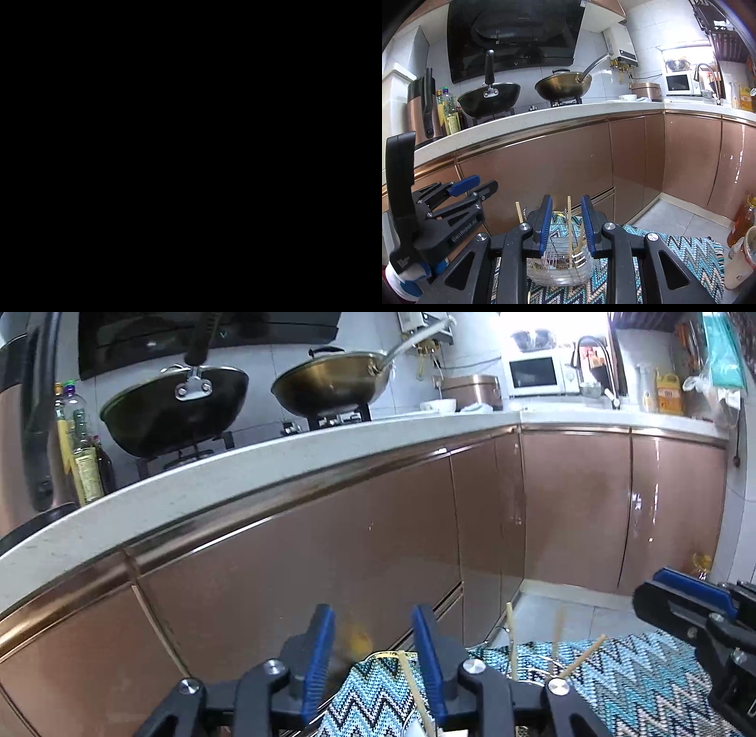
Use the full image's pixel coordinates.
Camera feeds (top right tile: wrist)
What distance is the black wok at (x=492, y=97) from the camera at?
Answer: 485 mm
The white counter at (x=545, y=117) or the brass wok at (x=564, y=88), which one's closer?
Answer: the white counter
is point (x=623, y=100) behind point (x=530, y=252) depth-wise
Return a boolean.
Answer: true
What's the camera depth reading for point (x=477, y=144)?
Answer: 344 mm
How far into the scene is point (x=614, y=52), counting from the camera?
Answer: 1048 mm
